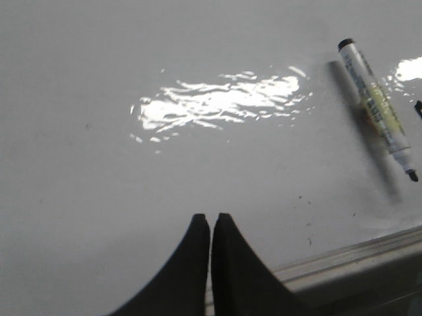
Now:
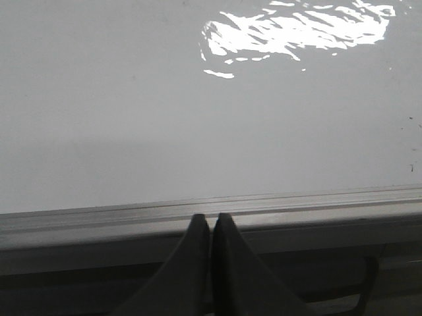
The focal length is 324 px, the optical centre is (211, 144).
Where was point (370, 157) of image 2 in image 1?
[274, 237]
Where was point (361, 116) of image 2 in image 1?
[260, 202]
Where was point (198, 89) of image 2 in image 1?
[109, 200]
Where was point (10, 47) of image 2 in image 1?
out of view
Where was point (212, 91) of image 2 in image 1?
[123, 200]
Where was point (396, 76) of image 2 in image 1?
[282, 162]
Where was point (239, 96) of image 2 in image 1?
[150, 200]
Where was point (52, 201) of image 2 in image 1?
out of view
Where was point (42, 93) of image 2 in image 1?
out of view
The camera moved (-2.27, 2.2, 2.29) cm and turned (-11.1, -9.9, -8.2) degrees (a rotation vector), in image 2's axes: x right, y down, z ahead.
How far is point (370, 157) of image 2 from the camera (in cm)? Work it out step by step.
Match in image 1: (274, 237)
Lens distortion: small
Without the rotation = (274, 237) rotated by (11.1, 9.9, 8.2) degrees = (321, 187)
Disparity in x = 321 - 370 = -49 px
Pixels from centre = 321 - 211 = 110 px
Depth = (focal length × move right - pixels from centre × move ahead) / disparity = (324 × (-2.27) - 110 × 2.29) / (-49) = (-735.48 - 251.9) / (-49) = -987.38 / (-49) = 20.2 cm
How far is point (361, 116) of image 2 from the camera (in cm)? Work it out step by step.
Match in image 1: (260, 202)
Lens distortion: small
Without the rotation = (260, 202) rotated by (11.1, 9.9, 8.2) degrees = (313, 150)
Disparity in x = 313 - 361 = -48 px
Pixels from centre = 313 - 211 = 102 px
Depth = (focal length × move right - pixels from centre × move ahead) / disparity = (324 × (-2.27) - 102 × 2.29) / (-48) = (-735.48 - 233.58) / (-48) = -969.06 / (-48) = 20.2 cm
